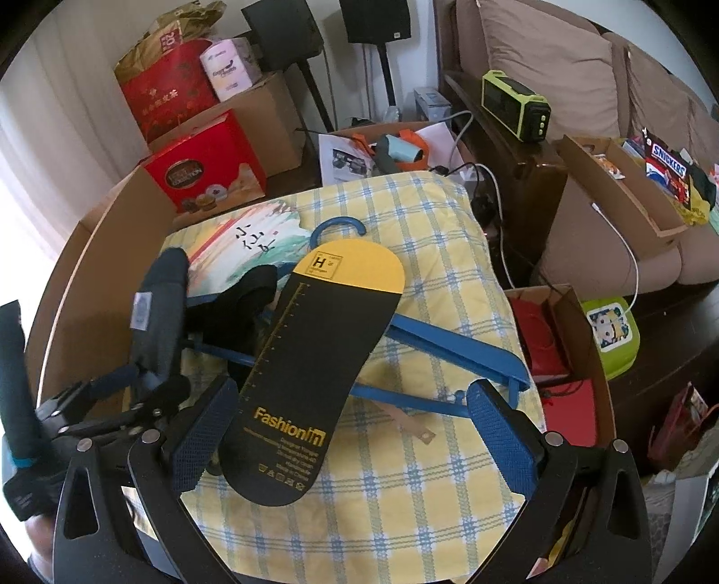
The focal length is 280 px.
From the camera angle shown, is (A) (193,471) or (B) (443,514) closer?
(A) (193,471)

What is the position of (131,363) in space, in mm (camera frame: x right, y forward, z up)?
(-194, 181, -57)

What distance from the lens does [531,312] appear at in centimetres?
43.3

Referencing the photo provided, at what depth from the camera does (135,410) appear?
111mm

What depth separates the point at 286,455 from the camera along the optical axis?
0.469 ft

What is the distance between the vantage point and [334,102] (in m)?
0.832

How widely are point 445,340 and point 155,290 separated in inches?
8.94

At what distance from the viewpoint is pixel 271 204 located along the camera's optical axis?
1.054 feet

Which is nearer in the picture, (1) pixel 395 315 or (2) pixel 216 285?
(1) pixel 395 315

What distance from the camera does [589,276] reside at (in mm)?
408

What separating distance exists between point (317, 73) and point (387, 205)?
0.831 metres

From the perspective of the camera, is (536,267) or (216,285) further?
(536,267)

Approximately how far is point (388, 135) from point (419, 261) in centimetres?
50.9

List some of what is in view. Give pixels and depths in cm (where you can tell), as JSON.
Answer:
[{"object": "sofa", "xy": [584, 90]}, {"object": "colourful booklet", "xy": [252, 243], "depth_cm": 29.2}, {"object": "lifted sock", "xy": [157, 315], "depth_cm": 17.4}, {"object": "blue hanger", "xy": [450, 346]}, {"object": "red box", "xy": [539, 342], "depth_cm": 40.0}, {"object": "dark side table", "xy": [517, 148], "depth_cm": 34.1}]

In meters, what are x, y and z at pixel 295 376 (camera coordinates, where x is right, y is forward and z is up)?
(-0.038, 0.175, -0.051)

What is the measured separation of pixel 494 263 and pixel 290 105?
0.690m

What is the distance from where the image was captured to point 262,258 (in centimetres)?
27.7

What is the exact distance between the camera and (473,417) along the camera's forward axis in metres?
0.095
